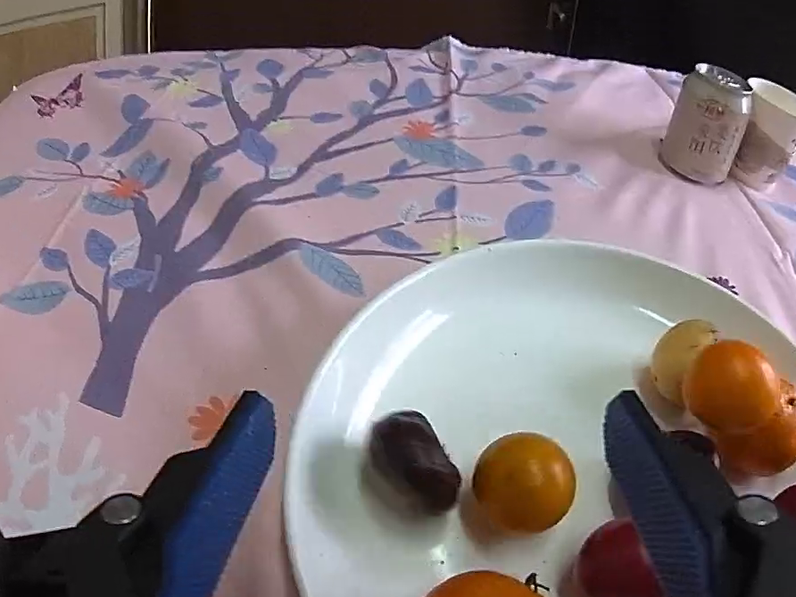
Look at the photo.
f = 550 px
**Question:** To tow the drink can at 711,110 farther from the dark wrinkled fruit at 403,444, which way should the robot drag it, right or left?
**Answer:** right

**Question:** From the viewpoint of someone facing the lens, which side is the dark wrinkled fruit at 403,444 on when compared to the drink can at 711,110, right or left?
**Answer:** right

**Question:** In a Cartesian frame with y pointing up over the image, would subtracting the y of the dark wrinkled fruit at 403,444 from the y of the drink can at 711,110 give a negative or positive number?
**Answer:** positive

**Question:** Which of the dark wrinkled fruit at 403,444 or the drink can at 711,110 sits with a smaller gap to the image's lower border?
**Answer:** the dark wrinkled fruit

